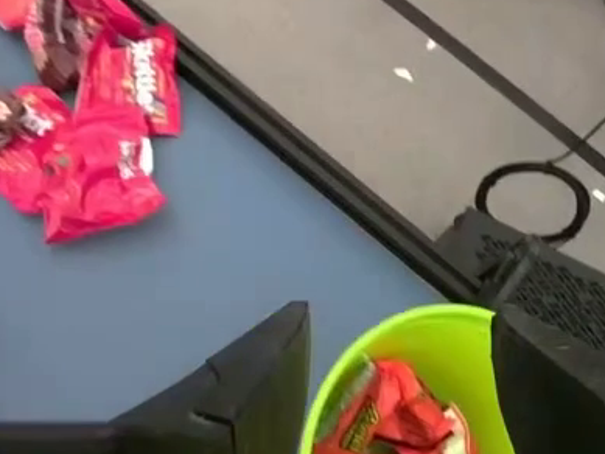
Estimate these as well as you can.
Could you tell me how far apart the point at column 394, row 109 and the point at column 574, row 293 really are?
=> 91.3 cm
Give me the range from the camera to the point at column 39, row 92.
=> 37.1 cm
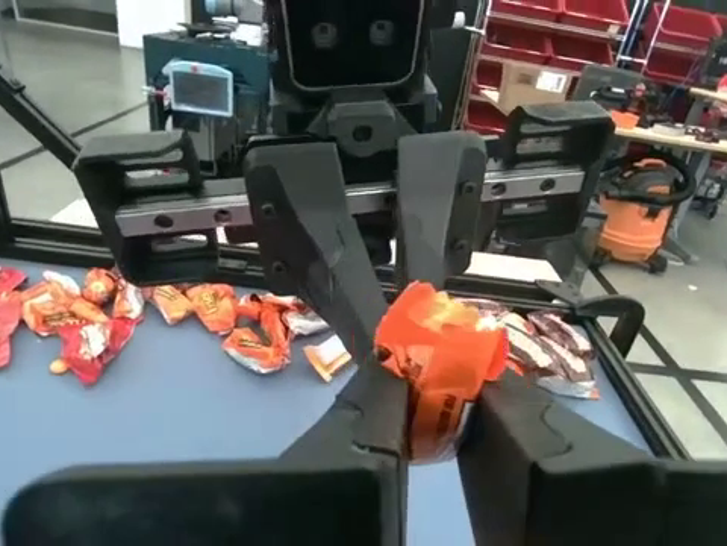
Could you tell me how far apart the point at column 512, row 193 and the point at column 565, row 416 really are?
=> 12.9 cm
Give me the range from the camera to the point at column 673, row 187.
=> 278.3 cm
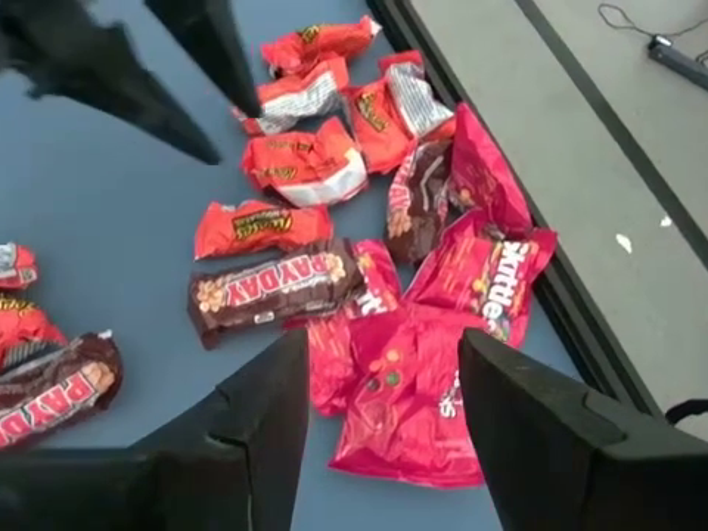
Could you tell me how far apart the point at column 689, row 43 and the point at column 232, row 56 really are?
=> 212.0 cm
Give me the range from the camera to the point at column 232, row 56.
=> 22.1 cm
